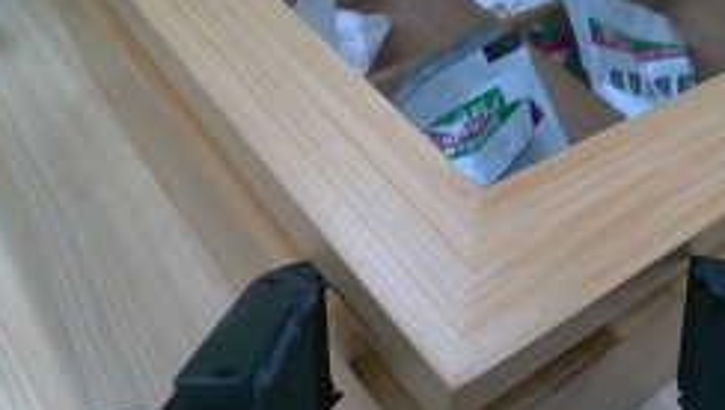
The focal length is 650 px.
pixel (150, 10) camera range:
5 inches
sensor-to-pixel (524, 322) distance:
3 inches
dist pixel (366, 274) to pixel (111, 34):
5 inches
real distance pixel (524, 322) to pixel (150, 10):
4 inches
estimated 3D distance, pixel (369, 167) to pixel (123, 251):
6 inches
